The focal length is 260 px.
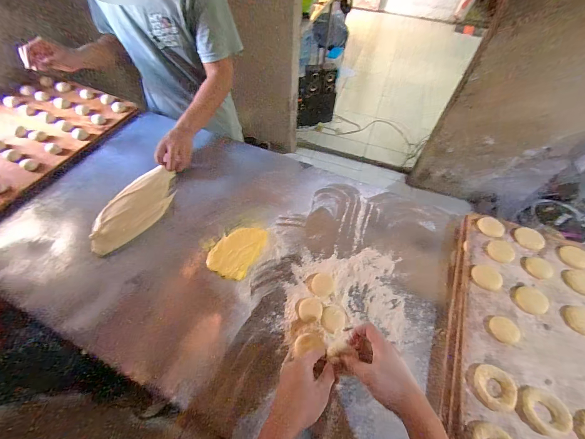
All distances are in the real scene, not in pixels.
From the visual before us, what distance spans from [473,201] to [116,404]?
2.06 meters

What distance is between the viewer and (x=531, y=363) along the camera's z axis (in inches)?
18.27

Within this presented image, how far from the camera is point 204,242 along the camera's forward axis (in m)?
0.63

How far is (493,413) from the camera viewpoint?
419 millimetres

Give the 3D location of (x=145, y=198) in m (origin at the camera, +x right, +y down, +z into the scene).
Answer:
(-0.376, -0.054, 0.676)

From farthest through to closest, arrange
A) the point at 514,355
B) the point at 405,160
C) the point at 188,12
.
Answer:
the point at 405,160 → the point at 188,12 → the point at 514,355

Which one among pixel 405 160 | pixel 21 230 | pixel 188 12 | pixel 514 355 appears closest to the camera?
pixel 514 355

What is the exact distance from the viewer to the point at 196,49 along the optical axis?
795 millimetres

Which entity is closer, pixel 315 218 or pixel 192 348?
pixel 192 348

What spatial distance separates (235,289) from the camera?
1.849 ft

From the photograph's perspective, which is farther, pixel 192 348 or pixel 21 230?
pixel 21 230

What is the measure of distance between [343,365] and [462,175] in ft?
5.78

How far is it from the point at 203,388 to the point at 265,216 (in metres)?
0.39

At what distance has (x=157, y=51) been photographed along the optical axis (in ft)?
2.70

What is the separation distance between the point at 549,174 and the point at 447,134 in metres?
0.56

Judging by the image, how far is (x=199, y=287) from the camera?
56.7 centimetres

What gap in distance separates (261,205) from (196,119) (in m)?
0.33

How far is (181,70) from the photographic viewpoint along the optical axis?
87.1cm

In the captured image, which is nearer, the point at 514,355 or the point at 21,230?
the point at 514,355

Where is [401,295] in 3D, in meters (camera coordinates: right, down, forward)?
(0.235, 0.163, 0.568)

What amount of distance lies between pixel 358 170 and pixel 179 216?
68.75 inches

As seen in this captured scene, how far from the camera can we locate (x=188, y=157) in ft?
2.46

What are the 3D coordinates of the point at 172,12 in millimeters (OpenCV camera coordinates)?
(-323, -557, 712)
